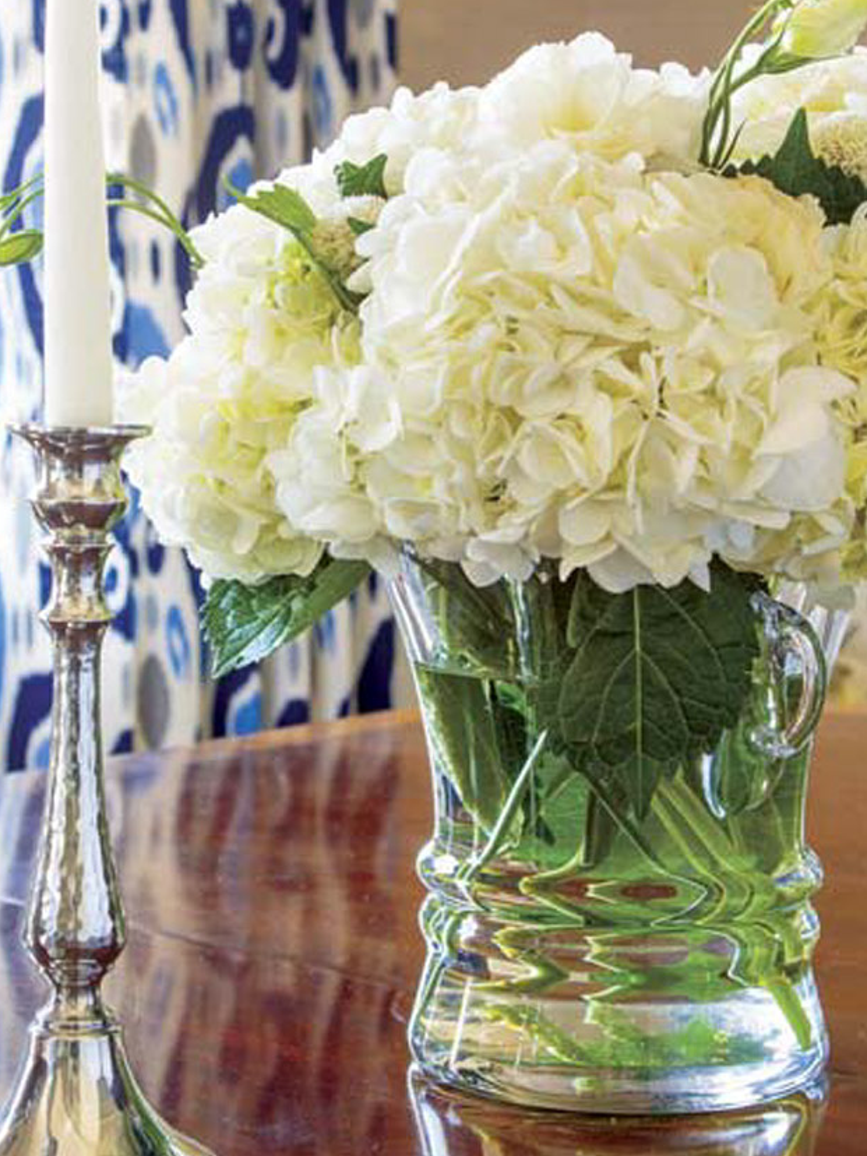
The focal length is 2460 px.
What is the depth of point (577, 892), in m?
0.840
